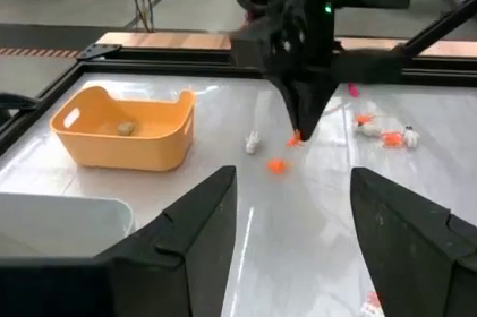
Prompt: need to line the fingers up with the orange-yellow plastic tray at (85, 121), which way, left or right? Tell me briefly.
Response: That's left.

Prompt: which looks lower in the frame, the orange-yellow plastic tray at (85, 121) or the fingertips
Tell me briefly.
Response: The fingertips are lower in the frame.

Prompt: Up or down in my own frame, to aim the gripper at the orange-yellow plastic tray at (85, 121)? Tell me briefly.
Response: Move down.

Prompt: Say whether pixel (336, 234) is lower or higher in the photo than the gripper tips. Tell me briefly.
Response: Pixel (336, 234) is lower in the photo.

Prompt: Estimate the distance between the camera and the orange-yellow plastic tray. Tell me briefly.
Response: I'd estimate 18.2 inches.

